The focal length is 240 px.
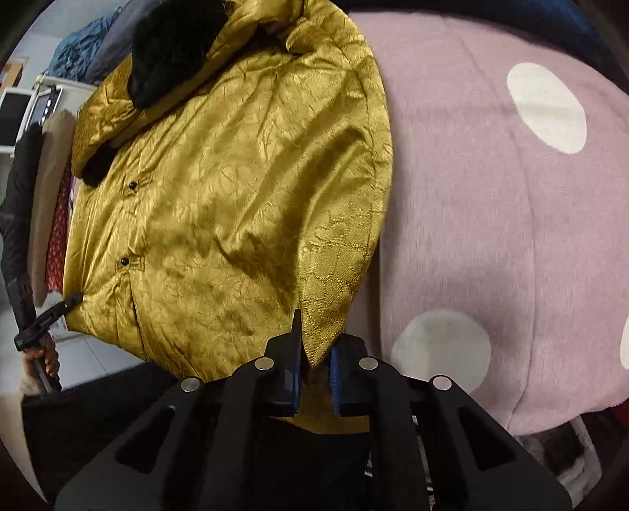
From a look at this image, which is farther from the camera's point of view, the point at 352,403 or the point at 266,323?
the point at 266,323

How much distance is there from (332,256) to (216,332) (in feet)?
0.350

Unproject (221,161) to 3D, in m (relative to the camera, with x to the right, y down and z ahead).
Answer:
(-0.067, -0.070, 0.159)

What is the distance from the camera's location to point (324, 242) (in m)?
0.102

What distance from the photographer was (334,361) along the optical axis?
7.8cm

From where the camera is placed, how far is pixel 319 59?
0.416ft

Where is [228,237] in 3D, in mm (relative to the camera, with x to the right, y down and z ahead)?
(-54, -12, 149)

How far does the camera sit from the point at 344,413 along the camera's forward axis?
62 mm

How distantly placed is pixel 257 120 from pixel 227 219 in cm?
7.5

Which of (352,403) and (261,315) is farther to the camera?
(261,315)

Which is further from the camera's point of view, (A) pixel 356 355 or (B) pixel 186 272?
(B) pixel 186 272

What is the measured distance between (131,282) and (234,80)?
20.5 cm

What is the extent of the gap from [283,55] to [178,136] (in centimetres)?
11.8

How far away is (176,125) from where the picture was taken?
19.0 centimetres

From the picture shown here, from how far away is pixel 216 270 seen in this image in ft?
0.517

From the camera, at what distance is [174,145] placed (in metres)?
0.177

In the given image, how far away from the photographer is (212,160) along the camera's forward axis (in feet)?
0.533

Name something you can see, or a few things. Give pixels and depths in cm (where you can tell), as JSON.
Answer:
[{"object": "jacket", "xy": [219, 204], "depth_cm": 15.5}, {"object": "pink dotted blanket", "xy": [510, 236]}]
